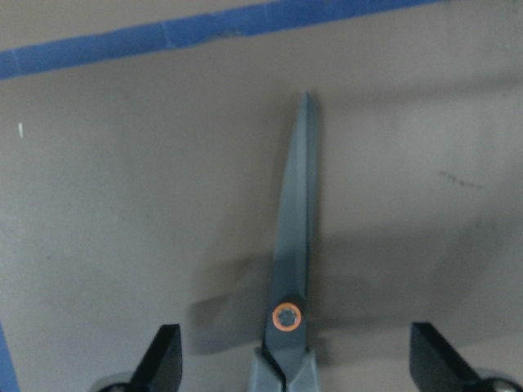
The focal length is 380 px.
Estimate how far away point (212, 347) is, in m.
0.152
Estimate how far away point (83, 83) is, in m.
0.139
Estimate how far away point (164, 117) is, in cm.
14.0
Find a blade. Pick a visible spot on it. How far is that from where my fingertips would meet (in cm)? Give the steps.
Where the fingertips would meet: at (292, 333), depth ~ 16.0 cm
Blade: at (286, 347), depth ~ 14.5 cm
Forward = object depth - fingertip depth = 14.5 - 16.0 = -1.5 cm
Right of the fingertips ~ -0.4 cm
Down from the fingertips ~ 0.0 cm
Total distance = sqrt(forward**2 + right**2 + down**2) = sqrt((-1.5)**2 + (-0.4)**2 + 0.0**2) = 1.6 cm
